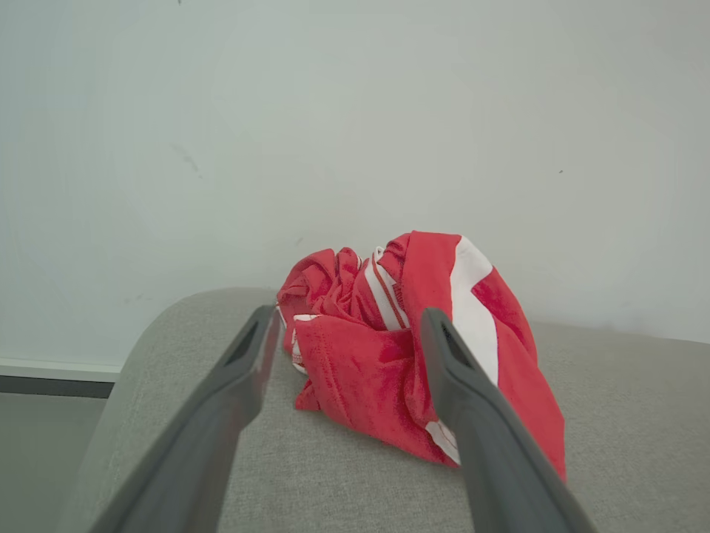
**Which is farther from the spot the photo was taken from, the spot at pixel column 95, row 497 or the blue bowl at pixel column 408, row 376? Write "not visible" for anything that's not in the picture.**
not visible

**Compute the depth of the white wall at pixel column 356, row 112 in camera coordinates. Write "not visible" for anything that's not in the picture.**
Approximately 17.8 inches.

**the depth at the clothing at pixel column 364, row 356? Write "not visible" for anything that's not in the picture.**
Approximately 9.3 inches.

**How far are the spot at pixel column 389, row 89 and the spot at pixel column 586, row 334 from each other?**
Approximately 15.9 inches.

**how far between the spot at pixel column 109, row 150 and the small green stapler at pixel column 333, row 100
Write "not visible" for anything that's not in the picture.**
not visible

